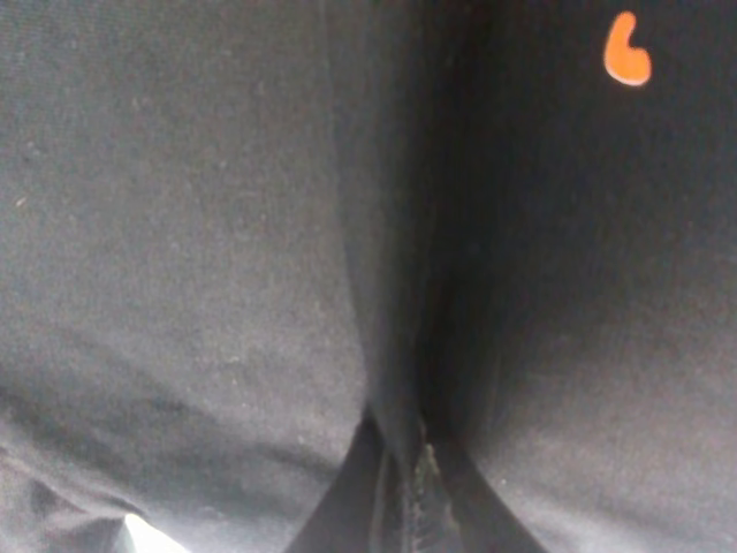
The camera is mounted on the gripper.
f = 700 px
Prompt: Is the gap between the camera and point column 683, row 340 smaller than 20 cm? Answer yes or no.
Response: Yes

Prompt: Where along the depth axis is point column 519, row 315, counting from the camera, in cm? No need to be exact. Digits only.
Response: 10

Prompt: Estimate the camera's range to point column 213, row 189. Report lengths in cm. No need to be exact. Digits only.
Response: 10

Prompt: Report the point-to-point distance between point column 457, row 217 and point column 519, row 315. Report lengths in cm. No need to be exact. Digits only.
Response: 2

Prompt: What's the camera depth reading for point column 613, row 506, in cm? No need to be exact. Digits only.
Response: 12

